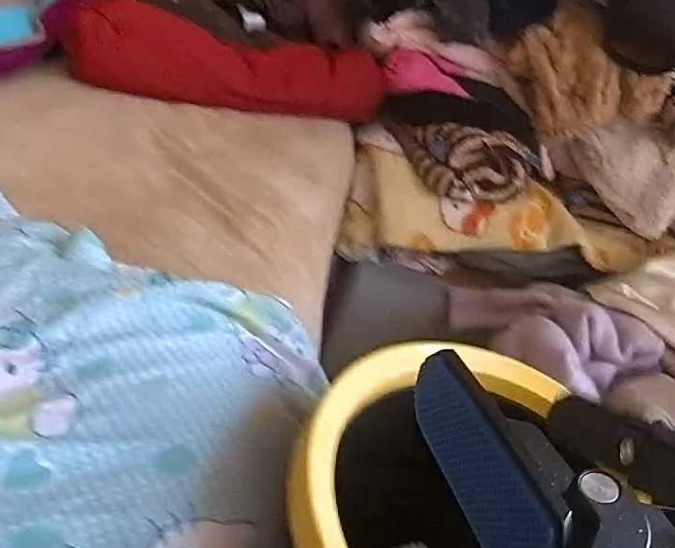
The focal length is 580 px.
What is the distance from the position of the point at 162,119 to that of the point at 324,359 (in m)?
0.499

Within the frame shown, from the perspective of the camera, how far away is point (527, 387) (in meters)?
0.422

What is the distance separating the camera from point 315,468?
28.2 cm

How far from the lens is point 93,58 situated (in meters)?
0.765

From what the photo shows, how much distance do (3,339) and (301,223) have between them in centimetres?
36.7

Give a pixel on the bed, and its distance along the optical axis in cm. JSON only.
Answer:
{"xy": [172, 173], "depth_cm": 61.5}

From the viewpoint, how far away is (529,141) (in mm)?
933

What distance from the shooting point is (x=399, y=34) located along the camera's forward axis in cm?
91.9

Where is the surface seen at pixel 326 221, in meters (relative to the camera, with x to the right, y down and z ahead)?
(-0.014, -0.063, 0.713)

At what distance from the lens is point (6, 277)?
36.2cm

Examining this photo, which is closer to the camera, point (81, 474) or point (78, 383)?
point (81, 474)

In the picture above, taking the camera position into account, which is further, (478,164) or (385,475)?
(478,164)

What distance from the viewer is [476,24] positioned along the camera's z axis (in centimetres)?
82.8

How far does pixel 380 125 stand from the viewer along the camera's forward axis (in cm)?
101.7

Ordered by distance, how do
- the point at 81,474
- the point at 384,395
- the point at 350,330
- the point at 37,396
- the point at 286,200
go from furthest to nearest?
the point at 350,330
the point at 286,200
the point at 384,395
the point at 37,396
the point at 81,474

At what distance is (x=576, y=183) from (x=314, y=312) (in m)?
0.637

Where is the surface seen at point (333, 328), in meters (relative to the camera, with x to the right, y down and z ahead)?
(-0.005, 0.093, 1.000)

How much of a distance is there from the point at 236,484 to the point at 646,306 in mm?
734
